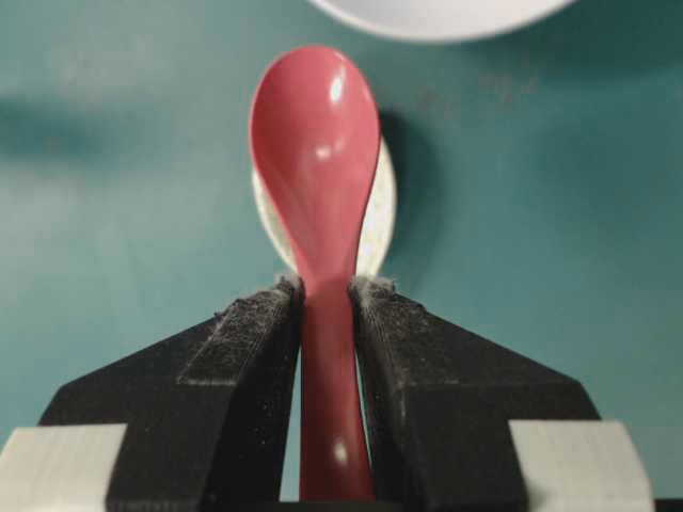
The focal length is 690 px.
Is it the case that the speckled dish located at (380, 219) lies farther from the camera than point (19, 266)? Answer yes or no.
No.

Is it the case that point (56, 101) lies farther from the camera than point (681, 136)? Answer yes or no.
Yes.

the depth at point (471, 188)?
Around 30.4 centimetres.

